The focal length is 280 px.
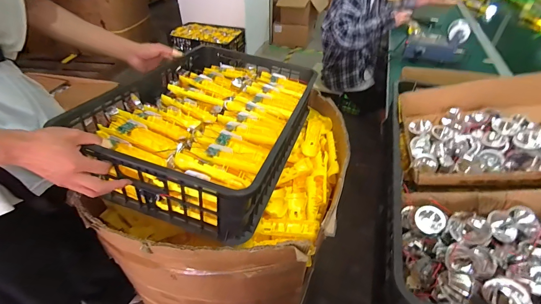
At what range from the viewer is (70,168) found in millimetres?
437

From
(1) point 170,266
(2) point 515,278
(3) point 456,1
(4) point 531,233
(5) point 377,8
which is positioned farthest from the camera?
(3) point 456,1

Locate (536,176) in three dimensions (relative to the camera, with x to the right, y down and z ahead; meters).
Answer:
(0.439, 0.040, 0.455)

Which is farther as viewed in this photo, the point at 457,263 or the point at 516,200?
the point at 516,200

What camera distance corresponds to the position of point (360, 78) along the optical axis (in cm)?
141.9

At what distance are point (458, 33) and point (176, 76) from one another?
39.81 inches

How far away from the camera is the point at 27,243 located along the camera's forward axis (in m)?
0.571

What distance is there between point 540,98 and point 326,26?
99.4 cm

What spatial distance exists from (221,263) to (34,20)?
646 mm

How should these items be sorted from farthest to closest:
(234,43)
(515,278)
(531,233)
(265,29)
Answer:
(265,29), (234,43), (531,233), (515,278)

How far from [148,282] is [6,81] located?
0.512 meters

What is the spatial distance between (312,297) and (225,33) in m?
1.963

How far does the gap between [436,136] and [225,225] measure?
471mm

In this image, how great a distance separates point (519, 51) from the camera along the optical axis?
1834 mm

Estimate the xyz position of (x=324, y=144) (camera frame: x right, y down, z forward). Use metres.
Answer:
(0.155, -0.022, 0.790)

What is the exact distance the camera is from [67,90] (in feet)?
4.703

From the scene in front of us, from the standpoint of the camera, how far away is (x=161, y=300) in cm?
70.3

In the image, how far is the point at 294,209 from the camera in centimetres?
64.6

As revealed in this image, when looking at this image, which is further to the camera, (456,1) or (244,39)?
(244,39)

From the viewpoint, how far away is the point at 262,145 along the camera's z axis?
589 mm

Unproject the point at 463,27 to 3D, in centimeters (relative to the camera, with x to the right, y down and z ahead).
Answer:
(72.0, -46.7, 103.1)

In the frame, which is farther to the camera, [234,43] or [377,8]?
[234,43]

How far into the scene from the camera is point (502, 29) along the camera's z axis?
1.921 m
